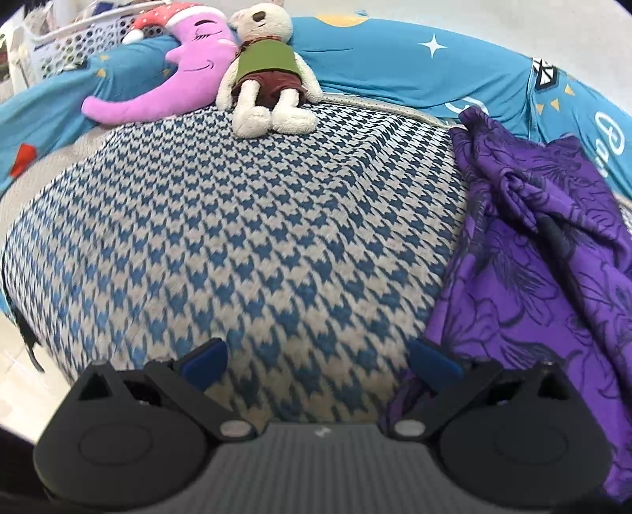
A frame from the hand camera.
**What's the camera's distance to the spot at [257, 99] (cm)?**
38.2 centimeters, roughly.

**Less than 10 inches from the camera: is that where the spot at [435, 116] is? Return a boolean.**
False

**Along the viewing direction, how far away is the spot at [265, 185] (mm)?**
Roughly 269 millimeters from the viewpoint.

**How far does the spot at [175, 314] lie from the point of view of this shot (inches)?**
I'd say 6.6 inches.

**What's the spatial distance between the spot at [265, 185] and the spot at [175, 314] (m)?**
roughly 0.154 meters

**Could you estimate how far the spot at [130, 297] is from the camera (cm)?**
Roughly 17.3 centimeters from the viewpoint.

